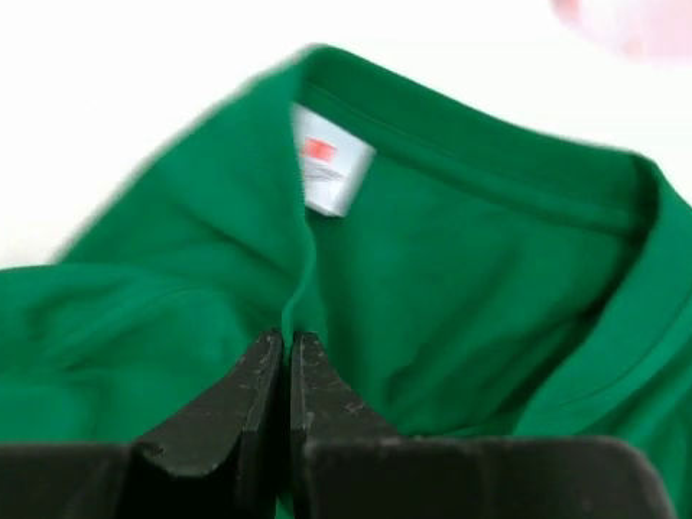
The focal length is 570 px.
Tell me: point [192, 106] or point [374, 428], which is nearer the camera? point [374, 428]
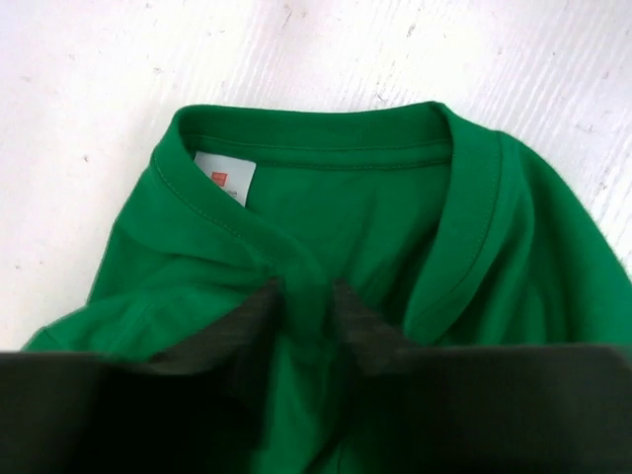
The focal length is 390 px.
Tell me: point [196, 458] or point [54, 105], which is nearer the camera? point [196, 458]
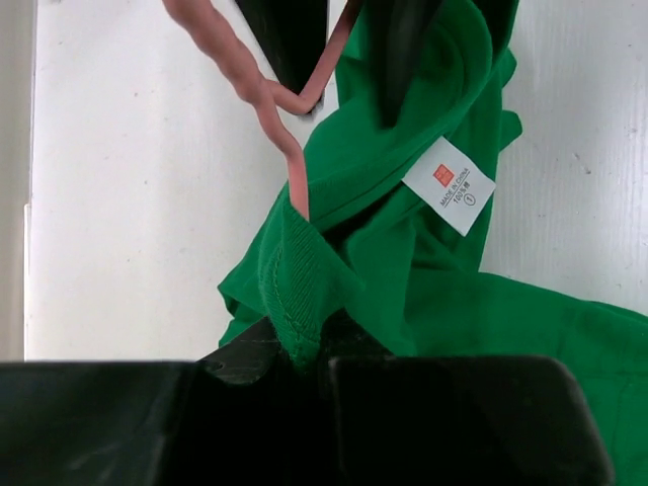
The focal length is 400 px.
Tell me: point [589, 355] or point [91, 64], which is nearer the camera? point [589, 355]
